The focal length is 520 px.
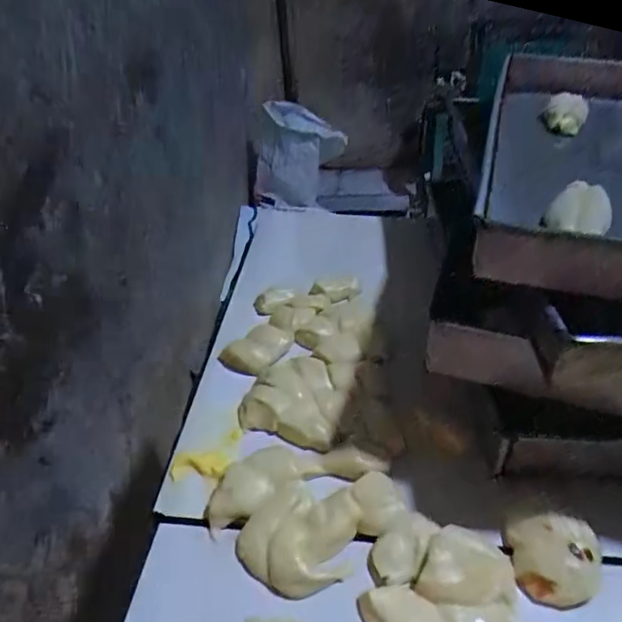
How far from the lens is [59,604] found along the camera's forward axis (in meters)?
0.84

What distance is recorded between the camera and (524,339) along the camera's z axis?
0.36 meters

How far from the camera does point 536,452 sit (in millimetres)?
385

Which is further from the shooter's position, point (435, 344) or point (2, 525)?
point (2, 525)

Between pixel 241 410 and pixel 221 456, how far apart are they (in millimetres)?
45

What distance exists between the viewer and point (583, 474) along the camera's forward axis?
39.0cm

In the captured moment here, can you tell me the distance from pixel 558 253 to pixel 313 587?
0.27 meters

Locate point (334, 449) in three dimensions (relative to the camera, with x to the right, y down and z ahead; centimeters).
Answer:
(2.0, 11.4, 43.5)

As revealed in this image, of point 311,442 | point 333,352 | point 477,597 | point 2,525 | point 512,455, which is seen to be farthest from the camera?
point 2,525

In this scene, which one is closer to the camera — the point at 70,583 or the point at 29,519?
the point at 29,519

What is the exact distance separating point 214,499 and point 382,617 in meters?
0.15

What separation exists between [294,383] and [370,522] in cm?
14.9

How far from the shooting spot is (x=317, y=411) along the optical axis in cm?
46.1

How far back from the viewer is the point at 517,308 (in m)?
0.35

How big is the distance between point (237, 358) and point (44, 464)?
1.660 ft

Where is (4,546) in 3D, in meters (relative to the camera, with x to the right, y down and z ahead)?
(-0.431, 0.331, 0.738)

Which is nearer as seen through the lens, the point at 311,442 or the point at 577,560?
the point at 577,560

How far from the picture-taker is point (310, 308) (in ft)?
1.88

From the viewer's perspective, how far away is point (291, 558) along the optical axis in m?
0.35

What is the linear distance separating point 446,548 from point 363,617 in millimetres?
72

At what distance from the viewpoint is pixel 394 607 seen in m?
0.33

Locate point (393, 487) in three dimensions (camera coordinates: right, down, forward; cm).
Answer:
(6.4, 13.6, 40.6)

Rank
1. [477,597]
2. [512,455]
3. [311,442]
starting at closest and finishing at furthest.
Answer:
[477,597]
[512,455]
[311,442]
